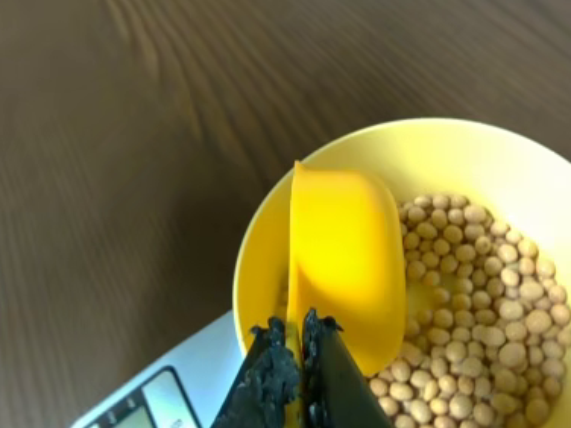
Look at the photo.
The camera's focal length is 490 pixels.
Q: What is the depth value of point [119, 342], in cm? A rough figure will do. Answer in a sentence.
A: The distance from the camera to point [119, 342] comes out to 25 centimetres.
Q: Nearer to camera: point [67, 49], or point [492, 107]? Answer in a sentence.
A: Between point [67, 49] and point [492, 107], the one more in the foreground is point [492, 107].
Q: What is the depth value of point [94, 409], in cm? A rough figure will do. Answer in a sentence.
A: The photo places point [94, 409] at a depth of 22 centimetres.
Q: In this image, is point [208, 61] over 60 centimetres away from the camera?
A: no
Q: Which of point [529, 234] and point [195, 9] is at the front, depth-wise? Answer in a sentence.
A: In the depth comparison of point [529, 234] and point [195, 9], the closer one is point [529, 234].
